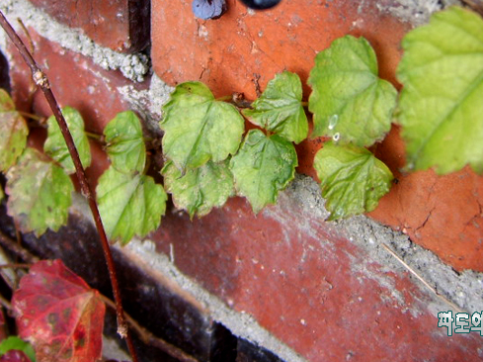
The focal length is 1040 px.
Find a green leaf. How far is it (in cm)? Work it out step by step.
Pixel: (462, 94)
Opposite edges: (448, 9), (476, 171)
Apparent span = sqrt((476 - 448)^2 + (171 - 9)^2) = 164 px
True span ≈ 4.2 cm
Depth = focal length * true span / apparent span = 1040 * 4.2 / 164 = 26.6 cm
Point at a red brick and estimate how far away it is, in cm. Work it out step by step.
Pixel: (248, 30)
Opposite edges: (151, 0), (400, 38)
Apparent span = sqrt((400 - 151)^2 + (38 - 0)^2) = 252 px
True span ≈ 7.6 cm
Depth = focal length * true span / apparent span = 1040 * 7.6 / 252 = 31.4 cm
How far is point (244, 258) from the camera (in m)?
0.366
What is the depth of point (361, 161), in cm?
30.6
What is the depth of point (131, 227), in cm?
36.5
